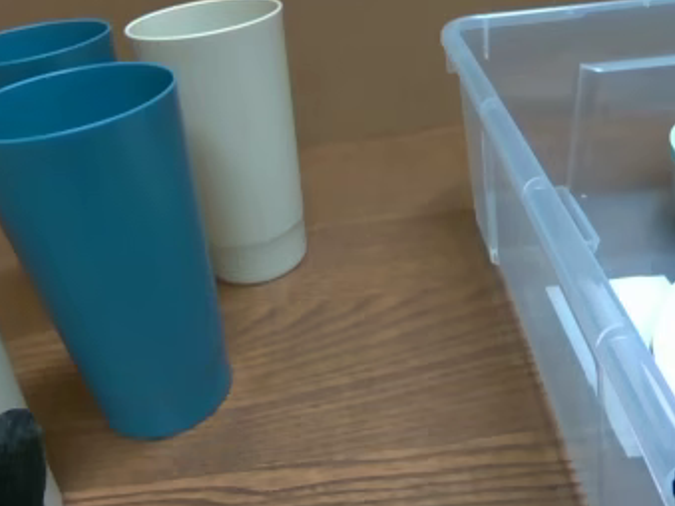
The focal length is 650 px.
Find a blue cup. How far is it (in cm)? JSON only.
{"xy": [70, 140], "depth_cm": 23.1}
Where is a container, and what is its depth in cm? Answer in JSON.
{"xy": [588, 74], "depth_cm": 43.4}
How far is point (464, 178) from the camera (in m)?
0.527
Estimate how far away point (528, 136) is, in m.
0.459
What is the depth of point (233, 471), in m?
0.298
